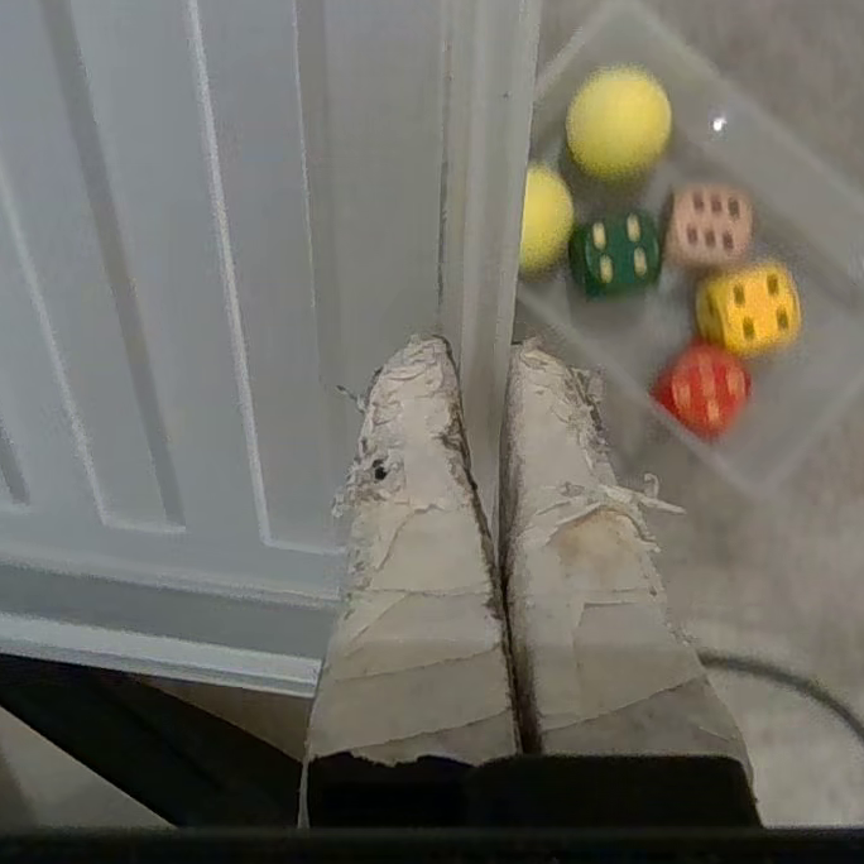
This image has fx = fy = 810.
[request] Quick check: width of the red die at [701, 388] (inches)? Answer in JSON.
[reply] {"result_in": 2.2}
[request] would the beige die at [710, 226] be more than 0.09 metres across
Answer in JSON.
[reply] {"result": false}
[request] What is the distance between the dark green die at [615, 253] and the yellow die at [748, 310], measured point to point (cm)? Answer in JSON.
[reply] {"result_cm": 8.9}
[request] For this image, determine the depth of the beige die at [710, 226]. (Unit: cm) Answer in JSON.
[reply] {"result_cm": 50.1}
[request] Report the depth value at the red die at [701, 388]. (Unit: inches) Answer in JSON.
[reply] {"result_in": 19.9}
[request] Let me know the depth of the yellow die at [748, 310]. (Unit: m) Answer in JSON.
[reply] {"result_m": 0.501}
